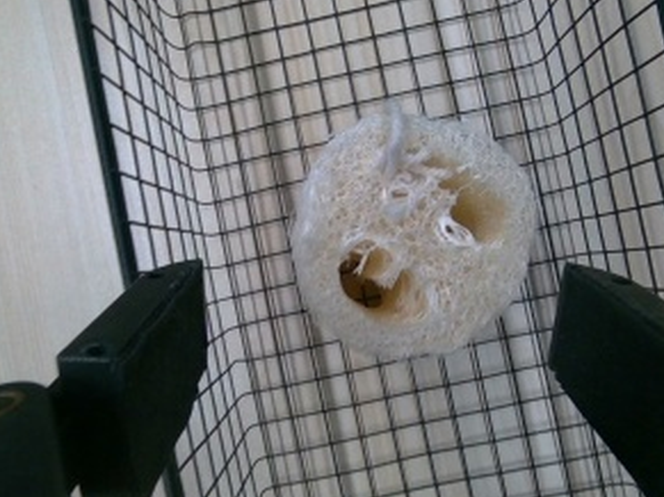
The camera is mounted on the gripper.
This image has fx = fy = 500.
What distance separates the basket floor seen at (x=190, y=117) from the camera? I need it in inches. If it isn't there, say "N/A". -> around 8.1 inches
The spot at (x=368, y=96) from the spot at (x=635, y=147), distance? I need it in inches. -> around 4.3 inches
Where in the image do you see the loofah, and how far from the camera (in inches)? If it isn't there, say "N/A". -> (x=414, y=238), 4.7 inches
